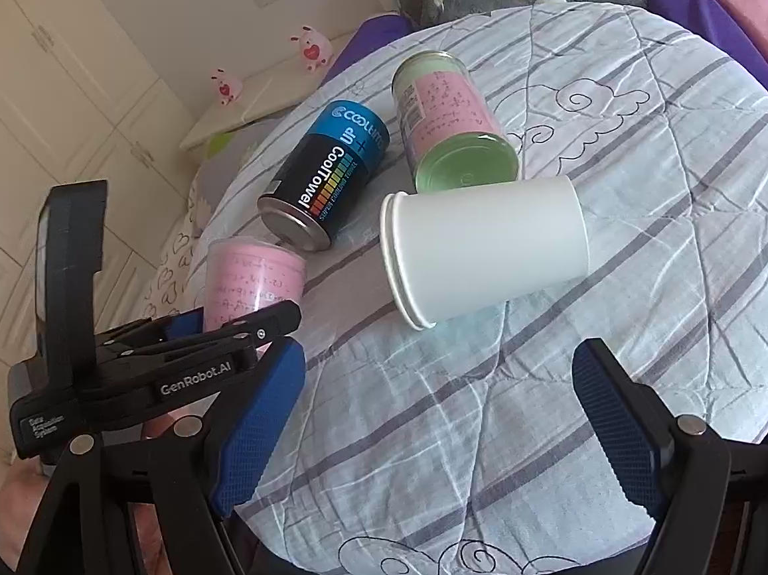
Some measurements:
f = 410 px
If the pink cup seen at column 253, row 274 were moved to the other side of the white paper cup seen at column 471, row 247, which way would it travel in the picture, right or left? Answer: Right
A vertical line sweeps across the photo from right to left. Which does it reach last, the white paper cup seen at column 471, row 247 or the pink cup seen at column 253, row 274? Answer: The pink cup
